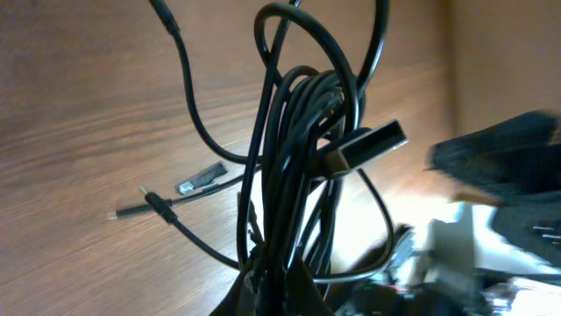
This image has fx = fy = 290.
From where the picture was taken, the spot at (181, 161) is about 29.1cm away.
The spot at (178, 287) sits 29.4cm from the camera.
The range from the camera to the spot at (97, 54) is 24.1cm.
